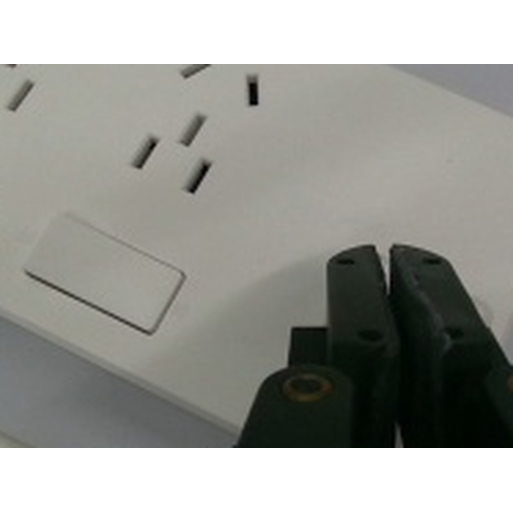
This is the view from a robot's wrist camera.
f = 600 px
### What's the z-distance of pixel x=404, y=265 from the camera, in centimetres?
9.2 cm.

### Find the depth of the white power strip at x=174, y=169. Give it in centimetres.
13.0 cm.

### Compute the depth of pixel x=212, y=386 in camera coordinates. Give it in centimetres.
11.4 cm.

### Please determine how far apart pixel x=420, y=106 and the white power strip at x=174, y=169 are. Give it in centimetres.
5.5 cm.

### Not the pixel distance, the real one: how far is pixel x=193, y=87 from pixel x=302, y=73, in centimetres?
2.4 cm.

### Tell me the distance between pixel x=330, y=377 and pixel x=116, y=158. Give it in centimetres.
7.9 cm.

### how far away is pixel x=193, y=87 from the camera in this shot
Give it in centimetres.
13.6 cm.

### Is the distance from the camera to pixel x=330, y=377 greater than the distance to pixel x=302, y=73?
No.

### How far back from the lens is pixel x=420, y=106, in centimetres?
12.9 cm.

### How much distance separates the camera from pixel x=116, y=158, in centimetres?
13.2 cm.

